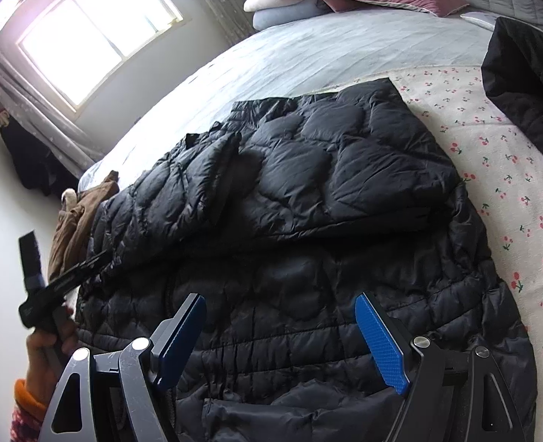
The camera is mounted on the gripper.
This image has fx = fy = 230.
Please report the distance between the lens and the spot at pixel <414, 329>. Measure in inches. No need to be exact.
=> 5 inches
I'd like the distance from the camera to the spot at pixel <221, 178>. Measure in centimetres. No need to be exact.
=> 22 centimetres
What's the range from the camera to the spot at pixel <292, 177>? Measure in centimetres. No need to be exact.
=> 20 centimetres
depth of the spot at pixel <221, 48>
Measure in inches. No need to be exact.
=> 77 inches
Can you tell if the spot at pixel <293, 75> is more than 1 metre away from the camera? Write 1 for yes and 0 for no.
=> 0
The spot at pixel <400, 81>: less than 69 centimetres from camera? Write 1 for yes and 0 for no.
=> 1
